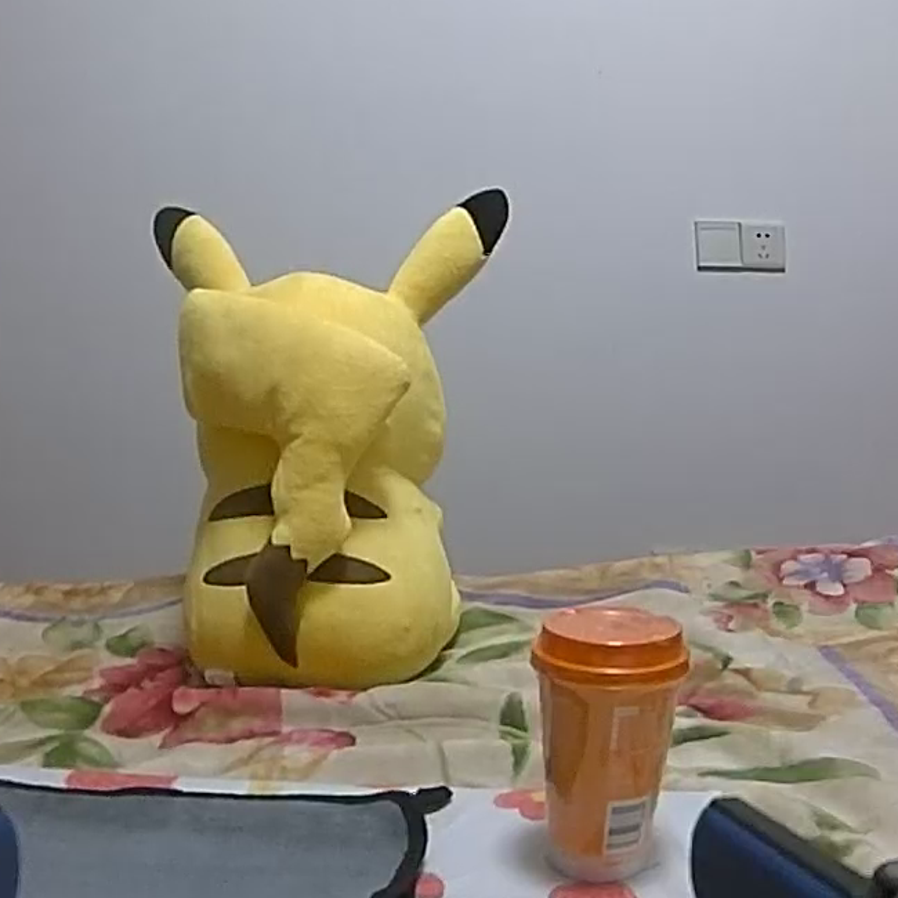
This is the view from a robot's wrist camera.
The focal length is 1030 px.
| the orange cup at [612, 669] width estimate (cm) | 7 |
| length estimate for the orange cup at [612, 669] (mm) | 147 |
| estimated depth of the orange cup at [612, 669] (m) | 0.49 |
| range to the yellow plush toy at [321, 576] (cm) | 84 |
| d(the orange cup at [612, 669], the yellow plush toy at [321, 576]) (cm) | 39 |
